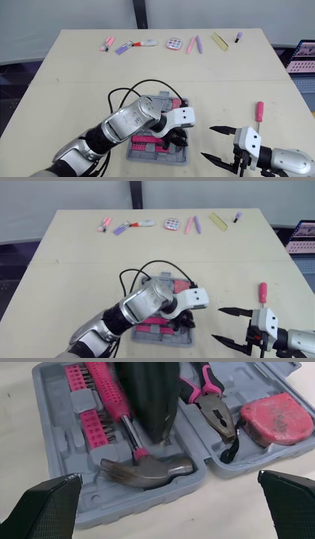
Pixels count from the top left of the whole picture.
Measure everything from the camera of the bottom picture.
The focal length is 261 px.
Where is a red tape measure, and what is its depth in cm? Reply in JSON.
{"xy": [276, 419], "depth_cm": 24.0}
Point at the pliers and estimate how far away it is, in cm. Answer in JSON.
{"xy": [210, 395], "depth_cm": 26.7}
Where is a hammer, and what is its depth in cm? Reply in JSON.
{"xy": [144, 470], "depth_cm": 21.0}
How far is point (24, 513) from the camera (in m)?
0.068
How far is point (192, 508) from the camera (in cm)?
20.8
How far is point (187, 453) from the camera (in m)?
0.225
